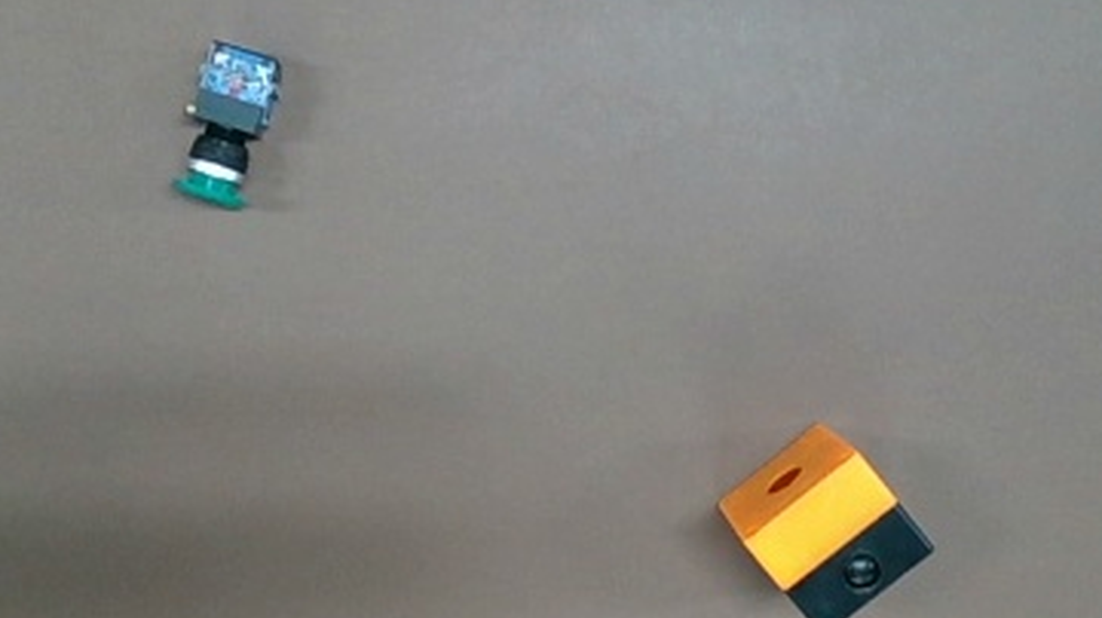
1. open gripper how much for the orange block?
around 2.7 inches
